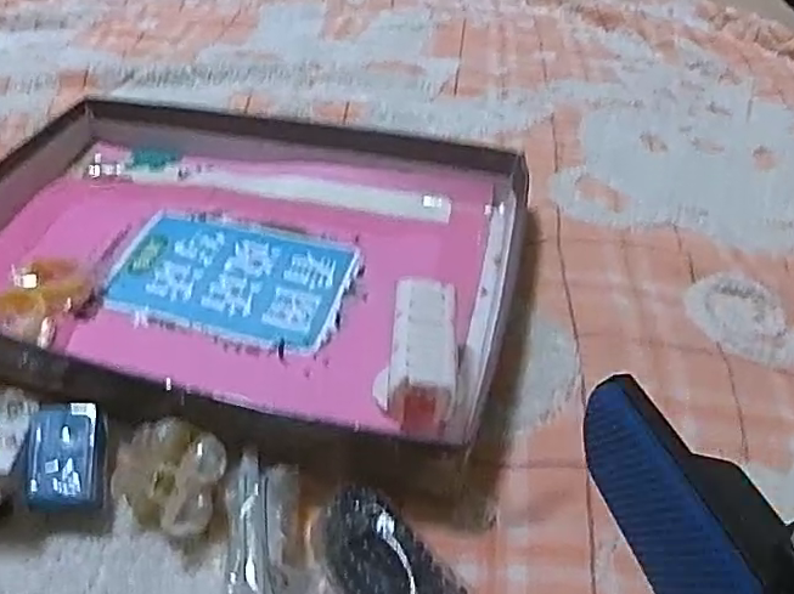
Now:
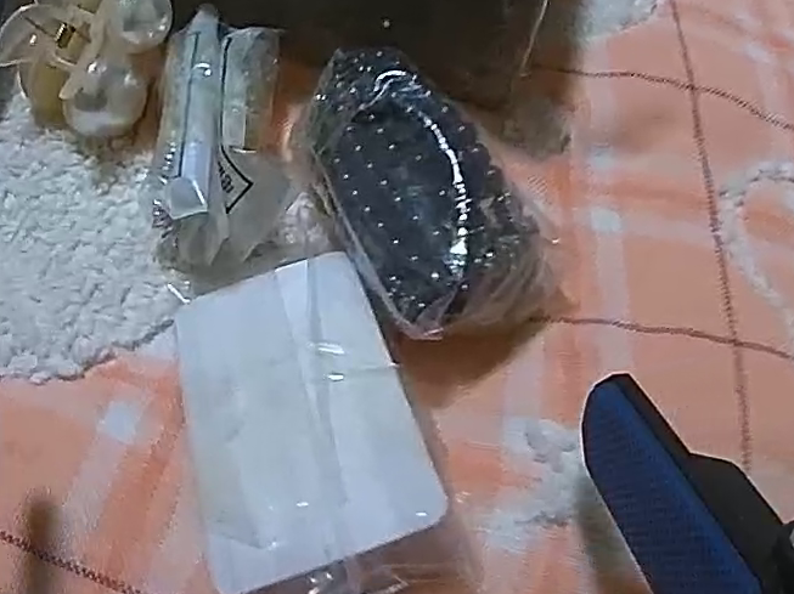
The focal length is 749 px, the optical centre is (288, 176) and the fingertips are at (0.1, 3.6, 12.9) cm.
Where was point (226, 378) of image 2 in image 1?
out of view
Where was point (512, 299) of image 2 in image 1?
out of view
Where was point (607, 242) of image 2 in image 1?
[516, 588]
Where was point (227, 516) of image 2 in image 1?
out of view
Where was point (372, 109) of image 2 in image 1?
[360, 534]
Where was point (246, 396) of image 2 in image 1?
out of view
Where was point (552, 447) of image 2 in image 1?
out of view
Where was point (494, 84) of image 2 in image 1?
[444, 486]
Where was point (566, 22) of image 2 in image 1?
[500, 422]
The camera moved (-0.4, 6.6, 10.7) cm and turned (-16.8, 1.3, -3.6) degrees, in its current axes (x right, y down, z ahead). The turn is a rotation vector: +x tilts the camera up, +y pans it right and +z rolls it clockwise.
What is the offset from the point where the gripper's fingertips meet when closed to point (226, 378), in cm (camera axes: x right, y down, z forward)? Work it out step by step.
Match in image 1: out of view, so can't triangulate
Depth: about 13.5 cm
Right of the camera = (x - centre x) * depth / focal length = (226 - 288) * 13.5 / 749 = -1.1 cm
Down from the camera = (y - centre y) * depth / focal length = (378 - 176) * 13.5 / 749 = 3.6 cm
From the fingertips = (right, down, depth) - fingertips = (-1.1, 3.6, 13.5) - (0.1, 3.6, 12.9) = (-1.2, 0.0, 0.6) cm
If I closed now, would that point be between the fingertips? maybe
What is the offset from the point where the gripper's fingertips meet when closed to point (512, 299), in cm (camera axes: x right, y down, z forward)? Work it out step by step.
Match in image 1: out of view, so can't triangulate
Depth: about 14.2 cm
Right of the camera: about 4.4 cm
Down from the camera: about 2.4 cm
From the fingertips = (right, down, depth) - fingertips = (4.4, 2.4, 14.2) - (0.1, 3.6, 12.9) = (4.3, -1.2, 1.3) cm
If I closed now, would that point be between the fingertips? no
